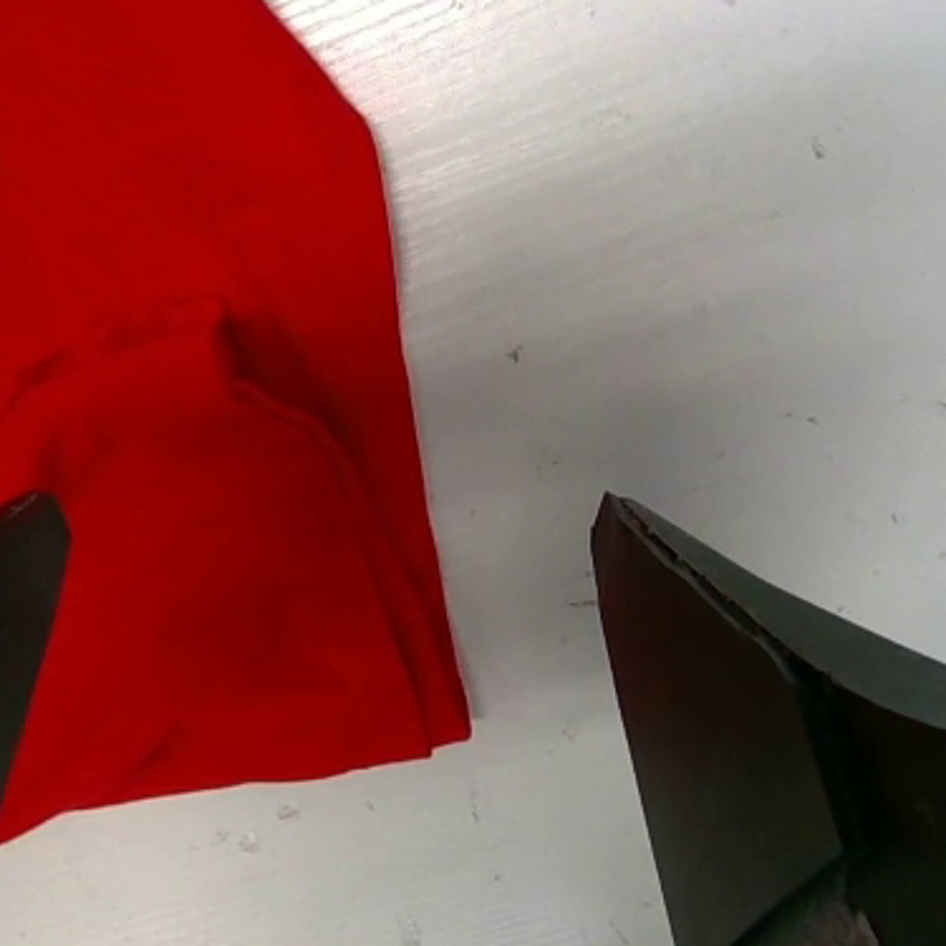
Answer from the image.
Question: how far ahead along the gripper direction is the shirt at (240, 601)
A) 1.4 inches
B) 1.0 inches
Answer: A

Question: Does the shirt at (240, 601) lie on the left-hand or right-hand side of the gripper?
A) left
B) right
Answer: A

